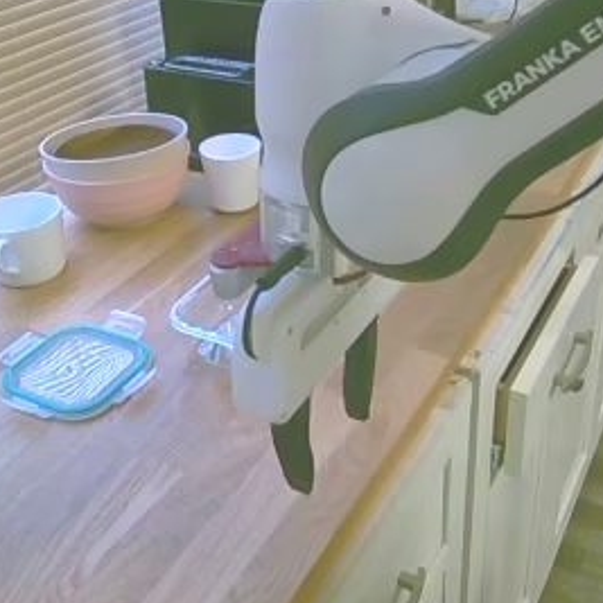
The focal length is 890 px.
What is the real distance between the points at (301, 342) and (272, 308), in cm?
3.9
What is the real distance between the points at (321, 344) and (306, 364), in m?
0.021
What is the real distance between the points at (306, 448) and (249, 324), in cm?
13.4
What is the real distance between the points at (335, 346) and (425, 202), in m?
0.217
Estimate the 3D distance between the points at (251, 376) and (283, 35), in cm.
20.4
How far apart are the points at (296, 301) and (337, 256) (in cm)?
3.9
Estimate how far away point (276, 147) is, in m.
0.541
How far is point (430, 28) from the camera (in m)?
0.501
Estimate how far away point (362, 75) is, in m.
0.511
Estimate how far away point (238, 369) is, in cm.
54.7
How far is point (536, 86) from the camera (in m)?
0.380
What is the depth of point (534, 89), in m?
0.380
